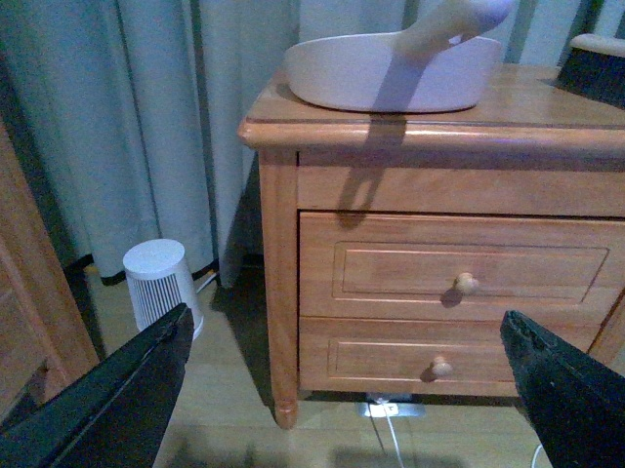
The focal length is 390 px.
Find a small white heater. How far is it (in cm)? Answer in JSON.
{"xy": [159, 278], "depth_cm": 69.3}
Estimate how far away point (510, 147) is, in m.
0.33
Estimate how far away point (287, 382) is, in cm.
55.3
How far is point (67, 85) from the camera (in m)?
0.63
